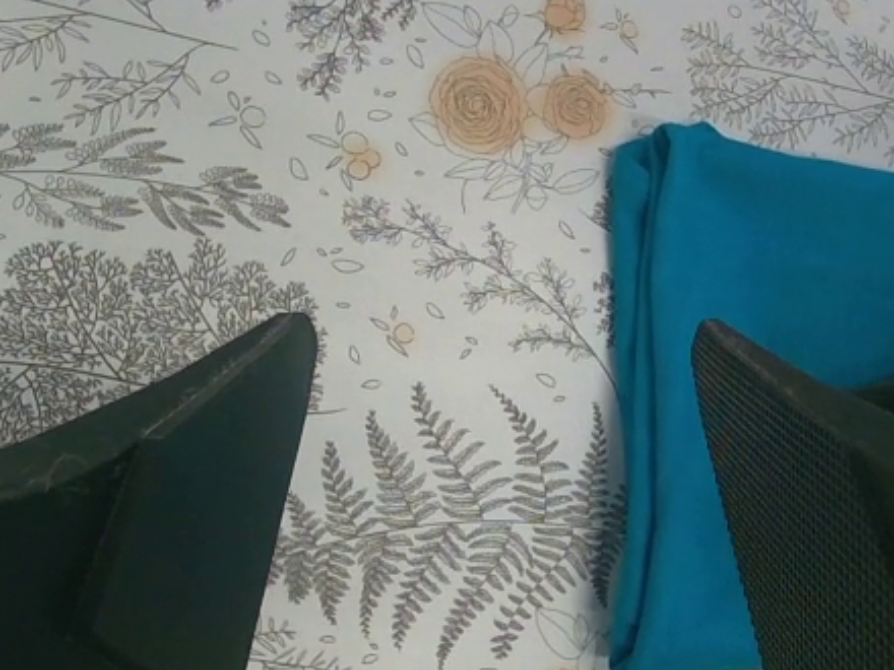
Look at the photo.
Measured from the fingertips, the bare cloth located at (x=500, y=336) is 16 centimeters away.
